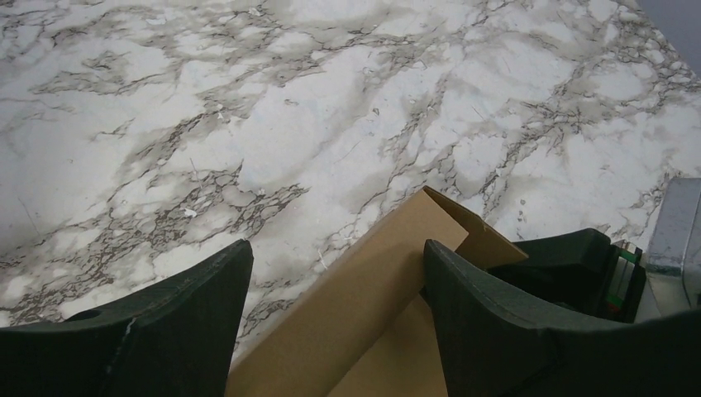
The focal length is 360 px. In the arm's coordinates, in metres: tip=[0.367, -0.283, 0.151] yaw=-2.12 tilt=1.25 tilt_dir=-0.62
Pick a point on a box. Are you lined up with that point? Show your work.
Box: at (349, 346)
Going straight down, the gripper lands at: (302, 290)
Gap right in the picture ≈ 0.005 m
Gap up in the picture ≈ -0.039 m
Picture right, in the arm's axes = (cos(yaw), sin(yaw)) = (cos(-2.12), sin(-2.12)) = (-0.522, -0.853)
Picture up, in the arm's axes = (-sin(yaw), cos(yaw)) = (0.853, -0.522)
Move = gap right × picture right + gap up × picture up = 0.005 × (-0.522, -0.853) + (-0.039) × (0.853, -0.522) = (-0.036, 0.016) m
Target = tip + move = (0.367, -0.283) + (-0.036, 0.016) = (0.331, -0.267) m
Distance to move = √((-0.036)² + 0.016²) = 0.039 m
Lined up (within 0.02 m)? 0.039 ≥ 0.02, so no
